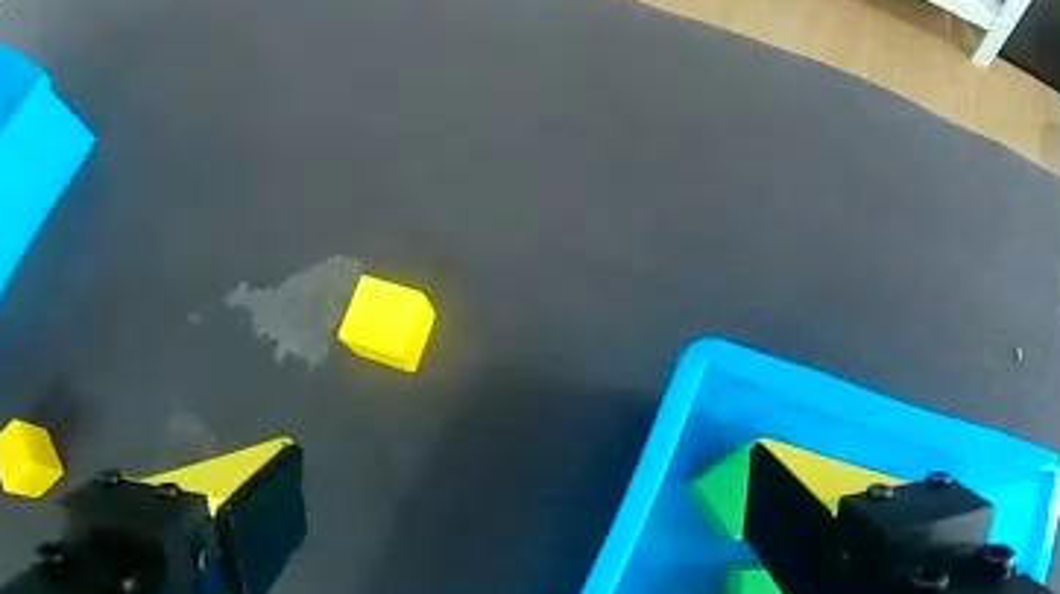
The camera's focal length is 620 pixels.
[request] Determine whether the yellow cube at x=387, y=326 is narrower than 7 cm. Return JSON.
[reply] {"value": true}
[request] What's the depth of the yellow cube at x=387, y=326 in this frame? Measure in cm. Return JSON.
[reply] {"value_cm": 25.1}
